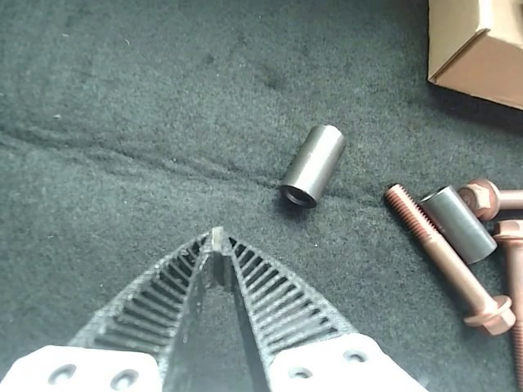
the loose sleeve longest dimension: 4 centimetres
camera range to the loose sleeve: 15 centimetres
